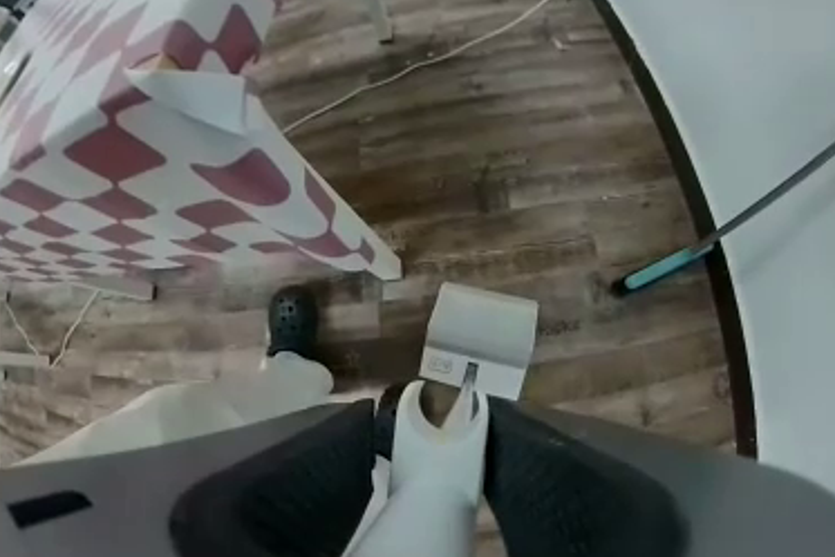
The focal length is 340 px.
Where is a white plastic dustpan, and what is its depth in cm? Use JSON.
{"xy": [477, 327], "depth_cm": 73.0}
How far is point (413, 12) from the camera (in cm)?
117.9
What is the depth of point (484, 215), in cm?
88.4
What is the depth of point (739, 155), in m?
0.57
